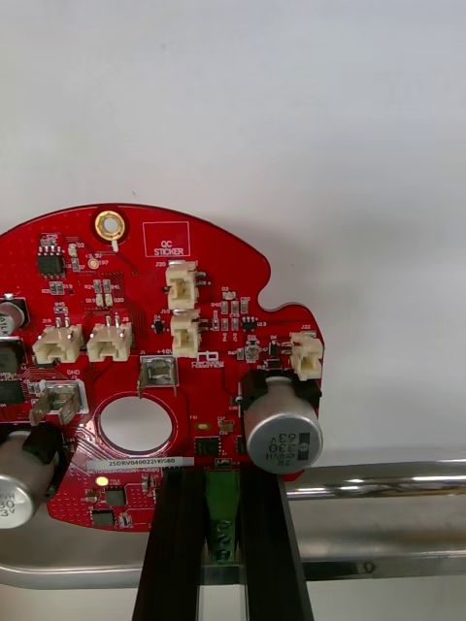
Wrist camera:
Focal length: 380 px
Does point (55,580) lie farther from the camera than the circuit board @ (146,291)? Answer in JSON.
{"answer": true}
